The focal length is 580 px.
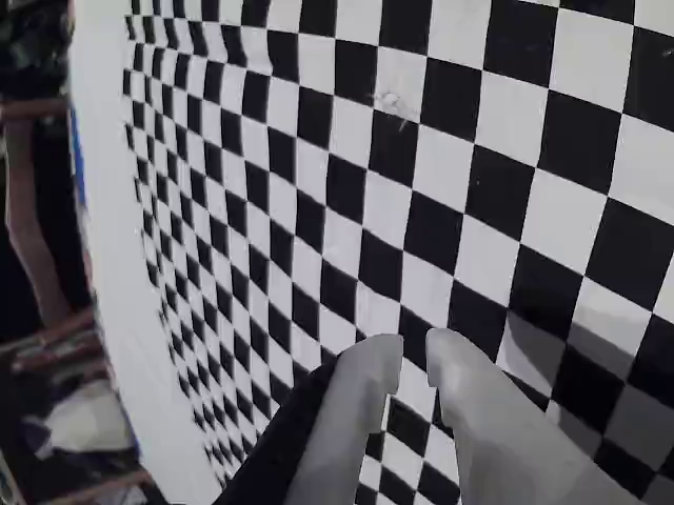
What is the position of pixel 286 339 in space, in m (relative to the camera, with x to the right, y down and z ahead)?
(-0.041, 0.041, 0.256)

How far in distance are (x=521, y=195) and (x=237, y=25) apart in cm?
14.8

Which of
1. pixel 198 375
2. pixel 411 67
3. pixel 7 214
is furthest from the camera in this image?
pixel 7 214

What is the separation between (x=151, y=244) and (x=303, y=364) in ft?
0.67

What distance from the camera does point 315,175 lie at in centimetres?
20.6

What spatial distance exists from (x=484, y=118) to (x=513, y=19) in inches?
1.10

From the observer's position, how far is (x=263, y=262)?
25.7 centimetres

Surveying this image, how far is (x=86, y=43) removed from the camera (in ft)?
1.43

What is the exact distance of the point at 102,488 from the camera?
124.3cm

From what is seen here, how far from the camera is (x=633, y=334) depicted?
12.5cm

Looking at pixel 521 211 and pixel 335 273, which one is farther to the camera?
pixel 335 273

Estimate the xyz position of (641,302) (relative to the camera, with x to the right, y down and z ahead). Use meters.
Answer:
(0.061, 0.013, 0.121)

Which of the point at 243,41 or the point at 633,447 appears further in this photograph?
the point at 243,41

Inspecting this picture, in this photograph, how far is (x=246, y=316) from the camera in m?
0.29

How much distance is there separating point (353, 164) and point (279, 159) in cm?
4.7

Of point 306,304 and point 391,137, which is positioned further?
point 306,304

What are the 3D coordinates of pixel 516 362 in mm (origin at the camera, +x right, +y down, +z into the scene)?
(39, 32, 156)

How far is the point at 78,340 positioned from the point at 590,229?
1.37 m

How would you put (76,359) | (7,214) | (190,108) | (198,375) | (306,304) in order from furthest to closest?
(76,359) → (7,214) → (198,375) → (190,108) → (306,304)

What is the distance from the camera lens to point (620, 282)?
0.12 metres

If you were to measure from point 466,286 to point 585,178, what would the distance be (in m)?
0.05

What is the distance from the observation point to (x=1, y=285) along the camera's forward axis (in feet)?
3.33

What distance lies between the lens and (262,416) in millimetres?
308
